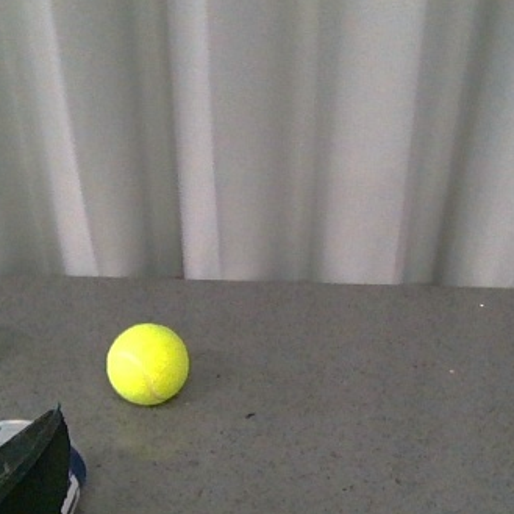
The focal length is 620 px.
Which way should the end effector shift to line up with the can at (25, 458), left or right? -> Left
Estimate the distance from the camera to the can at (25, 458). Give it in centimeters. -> 8.6 cm
